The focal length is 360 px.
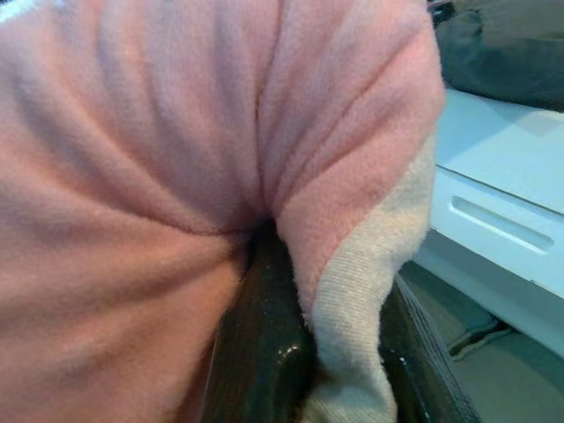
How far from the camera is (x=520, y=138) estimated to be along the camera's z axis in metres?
0.456

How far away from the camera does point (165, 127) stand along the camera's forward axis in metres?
0.073

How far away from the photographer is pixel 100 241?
70 millimetres

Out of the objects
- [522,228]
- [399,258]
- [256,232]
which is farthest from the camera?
[522,228]

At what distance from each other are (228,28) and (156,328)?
0.202ft

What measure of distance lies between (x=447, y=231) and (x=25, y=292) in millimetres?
527

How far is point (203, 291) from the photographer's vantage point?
0.079 m

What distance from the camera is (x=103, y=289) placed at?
69 millimetres

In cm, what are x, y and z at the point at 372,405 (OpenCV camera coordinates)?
(1.4, 3.1, 5.7)

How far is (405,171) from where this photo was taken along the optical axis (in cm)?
6.5

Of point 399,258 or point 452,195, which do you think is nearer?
point 399,258

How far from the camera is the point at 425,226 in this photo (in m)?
0.066

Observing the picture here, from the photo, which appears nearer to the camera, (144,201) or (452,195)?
(144,201)

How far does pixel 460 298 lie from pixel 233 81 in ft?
1.992

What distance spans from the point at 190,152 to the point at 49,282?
36 mm

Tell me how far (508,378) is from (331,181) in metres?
0.529

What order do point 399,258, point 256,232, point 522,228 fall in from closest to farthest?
point 399,258, point 256,232, point 522,228

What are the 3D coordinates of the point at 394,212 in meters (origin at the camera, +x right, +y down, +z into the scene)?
(0.019, 0.001, 0.062)

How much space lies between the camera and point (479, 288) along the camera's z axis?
0.561m

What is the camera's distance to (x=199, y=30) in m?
0.070

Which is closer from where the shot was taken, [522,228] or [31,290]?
[31,290]

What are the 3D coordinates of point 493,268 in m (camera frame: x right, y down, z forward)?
(0.305, 0.085, 0.523)
